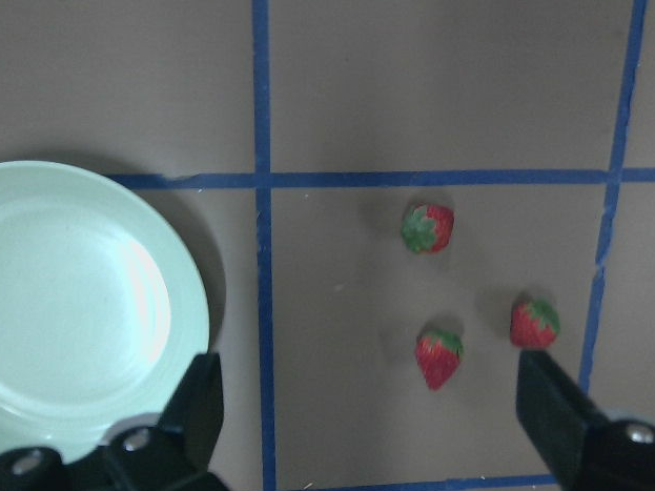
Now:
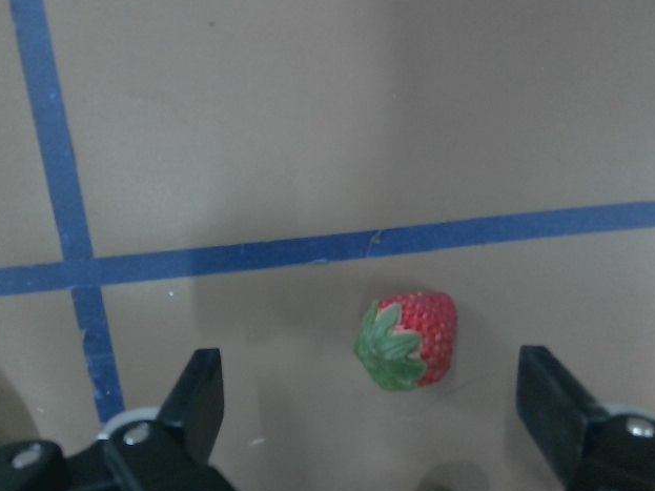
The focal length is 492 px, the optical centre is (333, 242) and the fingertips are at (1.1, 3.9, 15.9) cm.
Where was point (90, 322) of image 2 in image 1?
[262, 207]
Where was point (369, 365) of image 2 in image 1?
[408, 236]
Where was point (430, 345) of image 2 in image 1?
[440, 226]
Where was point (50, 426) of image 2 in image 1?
[231, 264]
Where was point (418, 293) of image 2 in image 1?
[435, 207]
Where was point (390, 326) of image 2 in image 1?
[421, 216]
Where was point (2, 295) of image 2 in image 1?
[221, 188]
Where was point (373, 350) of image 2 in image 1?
[412, 227]
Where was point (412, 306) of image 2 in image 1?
[432, 207]
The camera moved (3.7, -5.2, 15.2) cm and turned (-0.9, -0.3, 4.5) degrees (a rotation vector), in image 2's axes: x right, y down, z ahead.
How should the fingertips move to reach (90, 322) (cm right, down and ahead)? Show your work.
Same point in image 1: (262, 207)
Lens distortion: small
Corrected for the turn = (262, 207) rotated by (0.9, 0.3, -4.5) degrees = (262, 205)
Shift in x = 262 - 90 = 172 px
Pixels from centre = 262 - 333 = -71 px
Depth = (focal length × move right - pixels from centre × move ahead) / shift = (492 × 3.7 - (-71) × 15.2) / 172 = (1820.4 - (-1079.2)) / 172 = 2899.6 / 172 = 16.9 cm
Right of the camera = (x - centre x) × depth / focal length = (90 - 333) × 16.9 / 492 = -8.3 cm
Down from the camera = (y - centre y) × depth / focal length = (322 - 242) × 16.9 / 492 = 2.7 cm
From the fingertips = (right, down, depth) - fingertips = (-8.3, 2.7, 16.9) - (1.1, 3.9, 15.9) = (-9.4, -1.2, 1.0) cm
Is that point where the fingertips would close? no
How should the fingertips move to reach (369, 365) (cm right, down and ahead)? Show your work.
Same point in image 1: (408, 236)
Lens distortion: small
Corrected for the turn = (408, 236) rotated by (0.9, 0.3, -4.5) degrees = (410, 222)
Shift in y = 222 - 365 = -143 px
Pixels from centre = 222 - 242 = -20 px
Depth = (focal length × move down - pixels from centre × move ahead) / shift = (492 × (-5.2) - (-20) × 15.2) / (-143) = (-2558.4 - (-304)) / (-143) = -2254.4 / (-143) = 15.8 cm
Right of the camera = (x - centre x) × depth / focal length = (369 - 333) × 15.8 / 492 = 1.2 cm
Down from the camera = (y - centre y) × depth / focal length = (365 - 242) × 15.8 / 492 = 4.0 cm
From the fingertips = (right, down, depth) - fingertips = (1.2, 4.0, 15.8) - (1.1, 3.9, 15.9) = (0.1, 0.1, -0.1) cm
Is that point where the fingertips would close? yes
